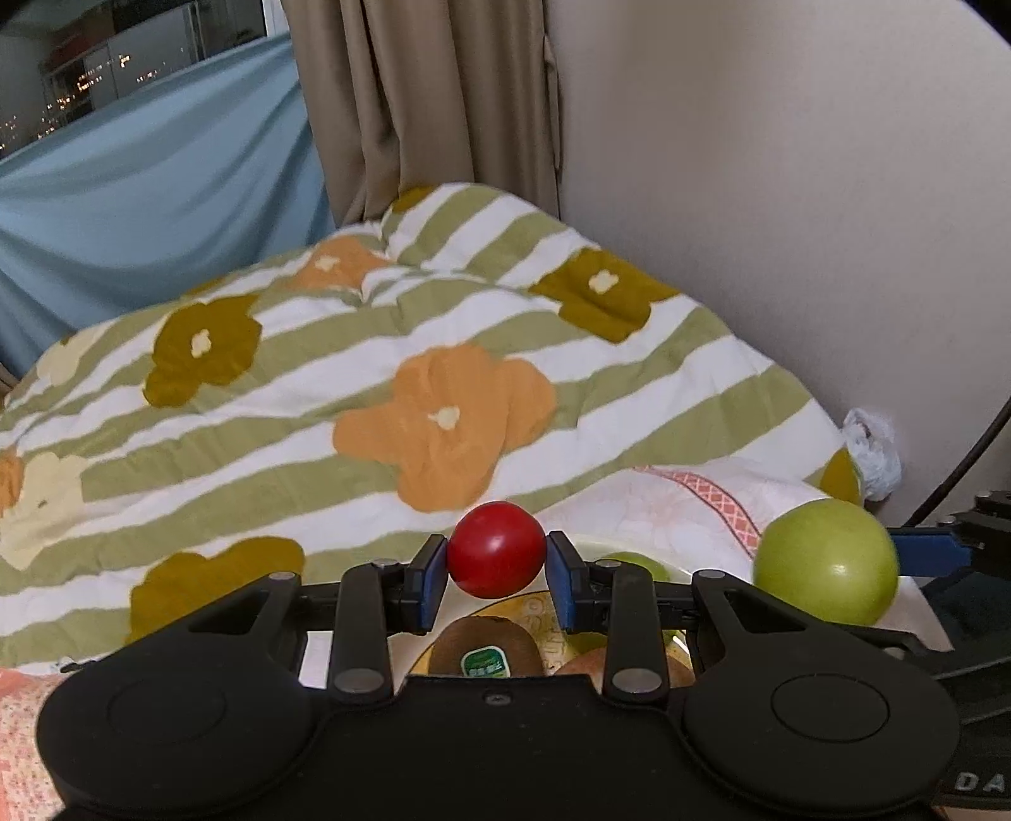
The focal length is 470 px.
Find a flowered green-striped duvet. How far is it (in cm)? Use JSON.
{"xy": [310, 414], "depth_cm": 60.4}
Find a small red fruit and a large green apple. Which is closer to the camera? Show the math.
Small red fruit: pixel (496, 545), depth: about 13.9 cm
Large green apple: pixel (826, 557), depth: about 11.5 cm
Comparison: 11.5 < 13.9
Closer to the camera: large green apple
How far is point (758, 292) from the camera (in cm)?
79.2
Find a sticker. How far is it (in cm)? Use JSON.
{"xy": [486, 662], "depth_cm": 17.3}
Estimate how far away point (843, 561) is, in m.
0.111
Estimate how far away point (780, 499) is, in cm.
26.0
